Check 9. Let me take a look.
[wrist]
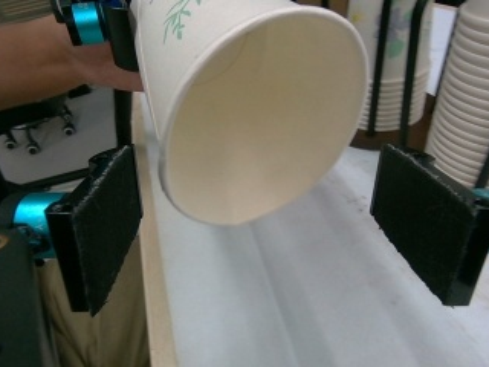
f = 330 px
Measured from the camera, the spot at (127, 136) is 32.8 cm away.
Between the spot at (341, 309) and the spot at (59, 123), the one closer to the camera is the spot at (341, 309).
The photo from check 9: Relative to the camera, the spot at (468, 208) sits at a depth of 7.1 cm.
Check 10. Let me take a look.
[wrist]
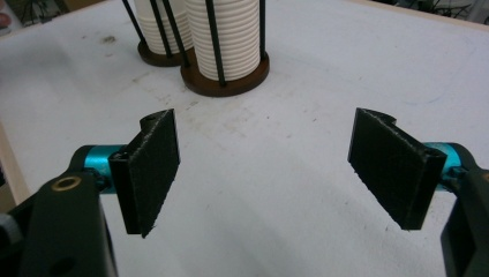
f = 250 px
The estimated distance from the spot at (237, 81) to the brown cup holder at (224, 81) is 1.5 cm.
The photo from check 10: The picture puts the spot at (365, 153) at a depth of 10.0 cm.
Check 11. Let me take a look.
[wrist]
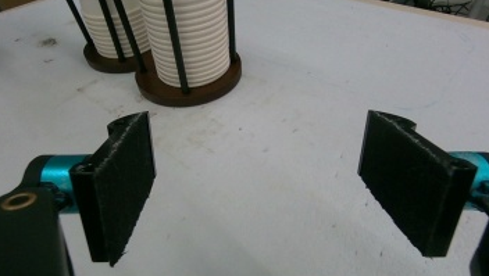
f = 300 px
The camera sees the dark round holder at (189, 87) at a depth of 27.6 cm.
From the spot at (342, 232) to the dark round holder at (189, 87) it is 17.7 cm.
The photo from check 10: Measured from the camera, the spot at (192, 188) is 19.9 cm away.
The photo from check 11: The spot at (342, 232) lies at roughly 18.0 cm from the camera.
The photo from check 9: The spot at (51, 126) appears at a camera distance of 214.4 cm.
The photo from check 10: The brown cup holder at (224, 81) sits 26.6 cm from the camera.
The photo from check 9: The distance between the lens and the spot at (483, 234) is 7.0 cm.
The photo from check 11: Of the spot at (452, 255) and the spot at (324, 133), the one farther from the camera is the spot at (324, 133).
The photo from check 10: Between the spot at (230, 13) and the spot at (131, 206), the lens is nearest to the spot at (131, 206).
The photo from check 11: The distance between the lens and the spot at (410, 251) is 17.0 cm.
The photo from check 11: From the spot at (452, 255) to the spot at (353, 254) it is 5.3 cm.
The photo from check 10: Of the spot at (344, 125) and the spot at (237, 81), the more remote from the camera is the spot at (237, 81).
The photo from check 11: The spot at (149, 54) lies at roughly 32.7 cm from the camera.
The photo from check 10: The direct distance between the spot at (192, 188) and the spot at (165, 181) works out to 10.8 cm.
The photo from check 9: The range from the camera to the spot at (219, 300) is 19.9 cm.
